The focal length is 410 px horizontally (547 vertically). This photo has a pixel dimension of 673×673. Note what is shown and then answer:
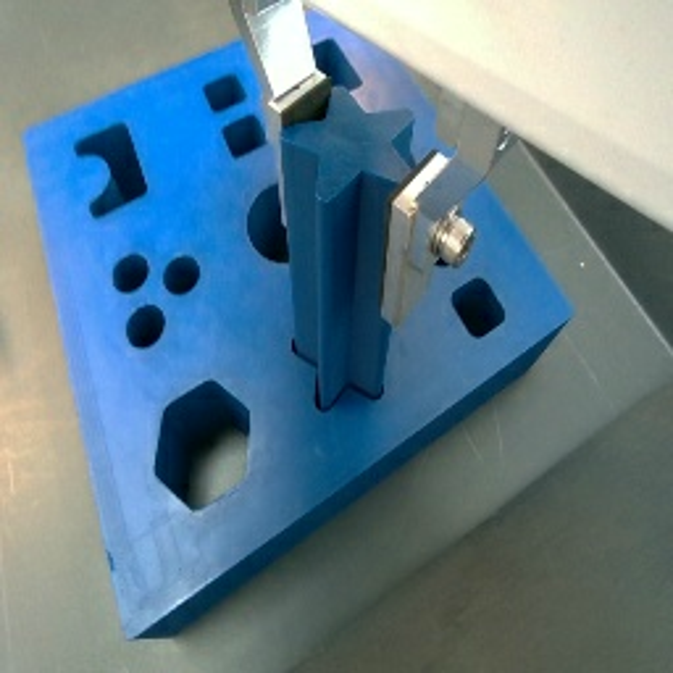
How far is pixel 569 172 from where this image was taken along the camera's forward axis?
29.0 centimetres

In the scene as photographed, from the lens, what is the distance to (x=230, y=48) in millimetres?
273

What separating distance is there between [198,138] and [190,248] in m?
0.06

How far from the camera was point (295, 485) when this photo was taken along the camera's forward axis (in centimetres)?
17.3

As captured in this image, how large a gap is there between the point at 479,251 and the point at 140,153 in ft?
0.65

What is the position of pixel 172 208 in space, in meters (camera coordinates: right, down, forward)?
(-0.086, -0.052, 0.223)

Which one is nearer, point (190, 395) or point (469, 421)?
point (190, 395)

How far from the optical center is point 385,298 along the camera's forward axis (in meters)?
0.13

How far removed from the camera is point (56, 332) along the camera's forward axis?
0.825ft

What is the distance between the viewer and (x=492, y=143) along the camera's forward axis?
0.09 metres

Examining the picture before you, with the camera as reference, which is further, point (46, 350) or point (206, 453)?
point (46, 350)

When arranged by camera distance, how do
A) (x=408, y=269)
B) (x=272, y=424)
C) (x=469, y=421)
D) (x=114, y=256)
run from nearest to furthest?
(x=408, y=269) → (x=272, y=424) → (x=114, y=256) → (x=469, y=421)

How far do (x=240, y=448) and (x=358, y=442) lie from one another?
0.08 metres

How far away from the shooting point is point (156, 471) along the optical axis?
0.17 m

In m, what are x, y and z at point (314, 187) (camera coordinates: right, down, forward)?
(-0.004, -0.034, 0.124)

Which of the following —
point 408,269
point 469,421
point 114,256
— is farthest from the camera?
point 469,421

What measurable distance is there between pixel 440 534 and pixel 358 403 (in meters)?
0.07

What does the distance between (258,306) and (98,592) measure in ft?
0.44

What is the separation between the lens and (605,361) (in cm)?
25.2

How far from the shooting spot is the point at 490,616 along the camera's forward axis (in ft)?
0.60

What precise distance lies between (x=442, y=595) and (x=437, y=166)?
156 millimetres

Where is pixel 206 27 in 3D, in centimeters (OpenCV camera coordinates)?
(-10.8, -20.3, 35.7)
